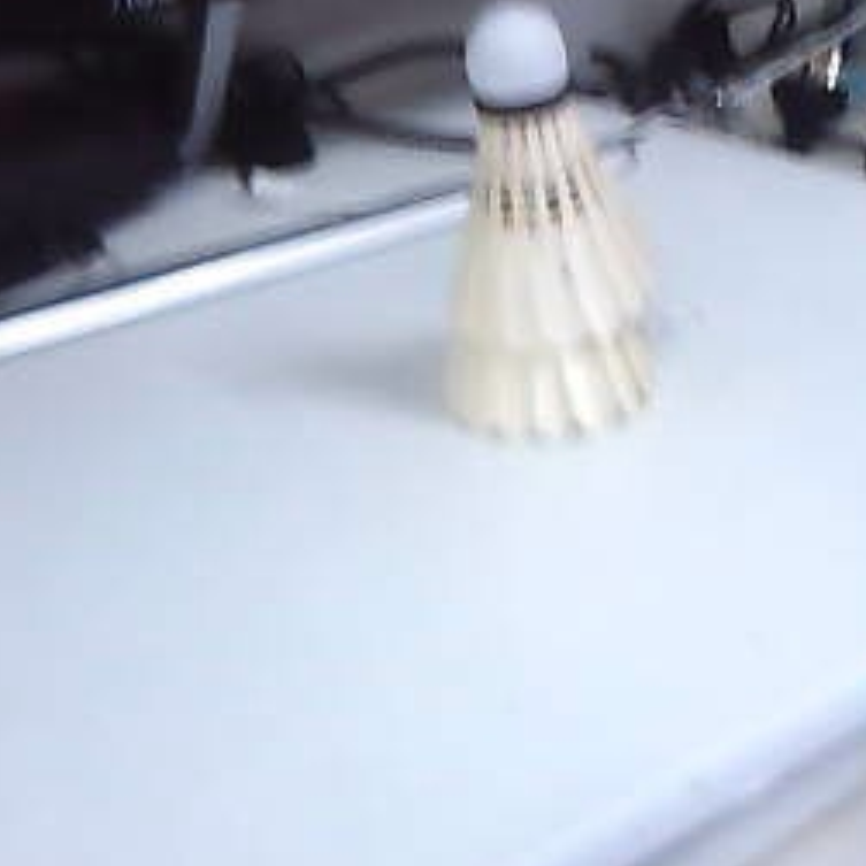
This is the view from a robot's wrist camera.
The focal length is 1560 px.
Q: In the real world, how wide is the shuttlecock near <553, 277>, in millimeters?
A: About 44 mm.
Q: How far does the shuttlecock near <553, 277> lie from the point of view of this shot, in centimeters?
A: Maybe 41.9 cm.
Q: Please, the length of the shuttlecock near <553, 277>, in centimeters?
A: It comes to about 11.1 cm.
